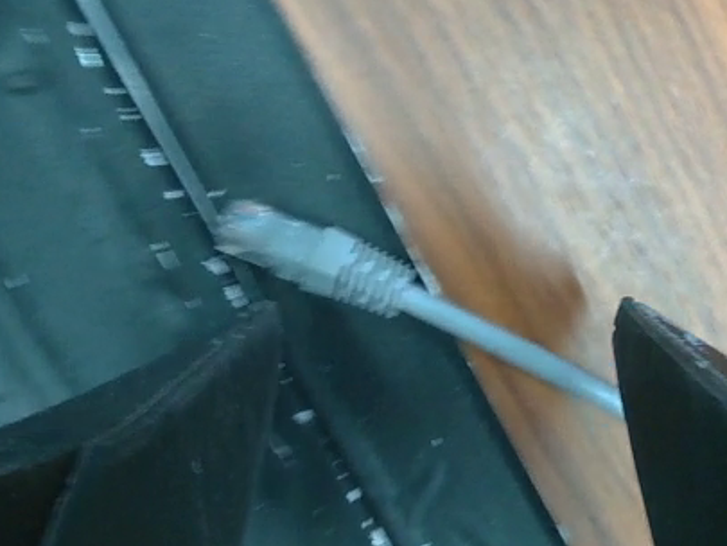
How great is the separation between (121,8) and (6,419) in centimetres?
9.3

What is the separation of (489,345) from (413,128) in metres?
0.052

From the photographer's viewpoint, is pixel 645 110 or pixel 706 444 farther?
pixel 645 110

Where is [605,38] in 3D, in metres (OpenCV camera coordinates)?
(0.054, -0.053, 0.151)

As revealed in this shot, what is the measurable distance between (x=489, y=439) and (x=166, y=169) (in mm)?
96

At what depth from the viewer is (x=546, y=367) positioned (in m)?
0.162

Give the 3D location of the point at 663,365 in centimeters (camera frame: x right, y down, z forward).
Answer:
(4.9, 1.5, 11.3)

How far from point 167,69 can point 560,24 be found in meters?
0.087

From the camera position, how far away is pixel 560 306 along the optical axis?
162mm

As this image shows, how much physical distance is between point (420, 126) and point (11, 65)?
8.6 centimetres

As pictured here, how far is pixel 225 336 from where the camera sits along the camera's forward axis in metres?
0.126

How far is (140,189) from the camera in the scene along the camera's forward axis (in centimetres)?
15.9

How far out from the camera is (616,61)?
15.2 centimetres

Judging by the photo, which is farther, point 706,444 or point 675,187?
point 675,187

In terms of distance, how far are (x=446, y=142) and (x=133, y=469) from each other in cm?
9.7

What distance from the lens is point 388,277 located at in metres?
0.159

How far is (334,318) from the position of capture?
6.47 inches

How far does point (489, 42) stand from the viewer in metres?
0.152

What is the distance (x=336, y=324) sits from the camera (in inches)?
6.47

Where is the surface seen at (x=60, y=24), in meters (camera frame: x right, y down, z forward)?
(-0.063, -0.052, 0.152)
